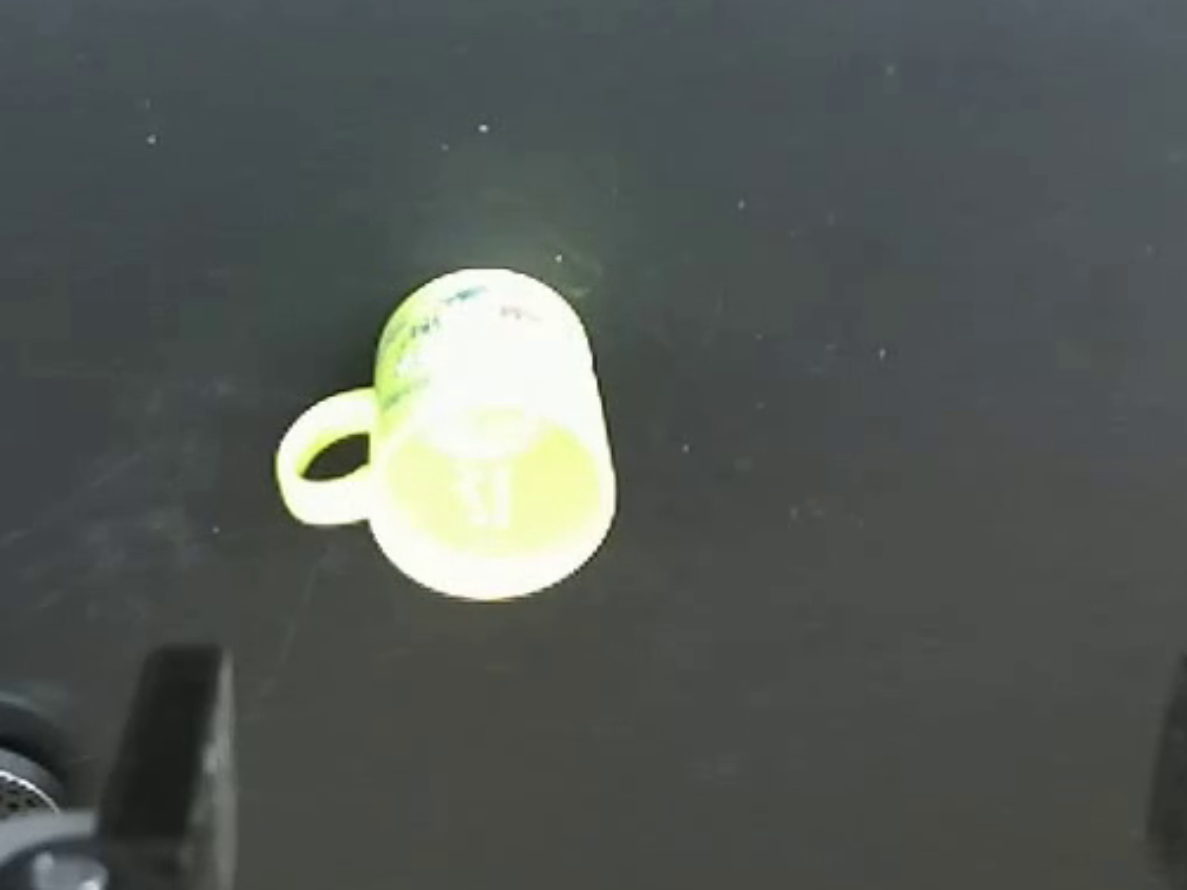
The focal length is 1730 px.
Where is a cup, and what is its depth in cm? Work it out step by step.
Location: (482, 482)
Edges: (384, 553), (583, 332)
Apparent size = √((583 − 384)² + (553 − 332)²) = 297 px
Real size ≈ 11.3 cm
Depth = focal length × real size / apparent size = 1730 × 11.3 / 297 = 65.8 cm
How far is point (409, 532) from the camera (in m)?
0.625
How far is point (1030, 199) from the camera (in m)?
0.644
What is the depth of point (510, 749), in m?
0.807
